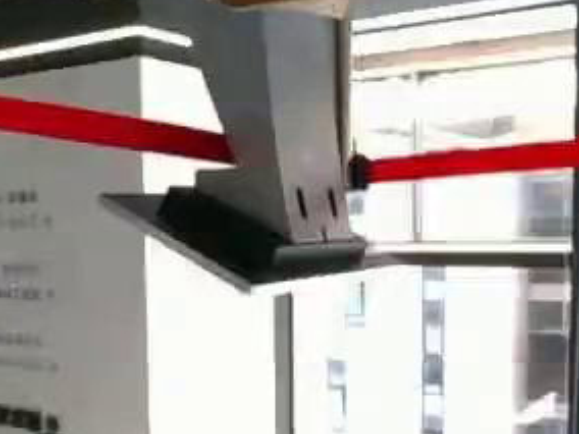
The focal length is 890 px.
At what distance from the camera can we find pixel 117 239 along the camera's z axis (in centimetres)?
334.5

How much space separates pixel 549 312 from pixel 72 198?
6.400 feet

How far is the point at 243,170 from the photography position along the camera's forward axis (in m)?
1.374

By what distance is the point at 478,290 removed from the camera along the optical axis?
3806mm

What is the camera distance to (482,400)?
3.792 m

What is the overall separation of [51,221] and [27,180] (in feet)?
0.703

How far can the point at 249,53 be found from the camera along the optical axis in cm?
136.0

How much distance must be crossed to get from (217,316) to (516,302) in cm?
122.1

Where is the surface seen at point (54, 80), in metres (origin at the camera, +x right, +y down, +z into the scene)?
(-0.943, -0.543, 3.492)

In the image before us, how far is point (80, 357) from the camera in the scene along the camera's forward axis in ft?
11.252

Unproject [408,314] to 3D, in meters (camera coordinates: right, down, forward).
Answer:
(0.509, 0.436, 3.952)

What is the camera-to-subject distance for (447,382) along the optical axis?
12.712ft

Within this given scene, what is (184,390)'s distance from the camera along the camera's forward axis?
3.483 metres

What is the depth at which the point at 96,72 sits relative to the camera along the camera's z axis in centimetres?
338.4

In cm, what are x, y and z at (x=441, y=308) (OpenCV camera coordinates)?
(63.7, 40.1, 388.6)

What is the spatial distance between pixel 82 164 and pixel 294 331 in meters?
1.357
